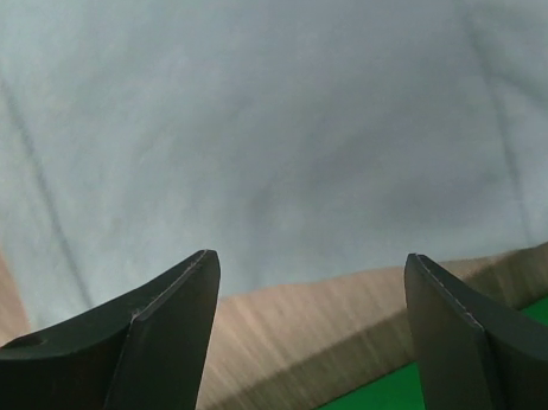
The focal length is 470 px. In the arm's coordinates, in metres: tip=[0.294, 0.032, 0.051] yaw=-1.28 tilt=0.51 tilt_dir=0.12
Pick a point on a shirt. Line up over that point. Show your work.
Shirt: pixel (293, 90)
Where the gripper would land: (301, 217)
Gap right in the image: about -0.002 m
Gap up in the image: about 0.050 m
Image right, in the arm's axes = (cos(yaw), sin(yaw)) = (cos(-1.28), sin(-1.28)) = (0.287, -0.958)
Image up, in the arm's axes = (-sin(yaw), cos(yaw)) = (0.958, 0.287)
Move = gap right * image right + gap up * image up = -0.002 * (0.287, -0.958) + 0.050 * (0.958, 0.287) = (0.047, 0.016) m
New position = tip + move = (0.294, 0.032) + (0.047, 0.016) = (0.341, 0.048) m
Distance to move = sqrt(0.047^2 + 0.016^2) = 0.050 m
Lined up before moving (within 0.02 m)? 0.050 >= 0.02, so no
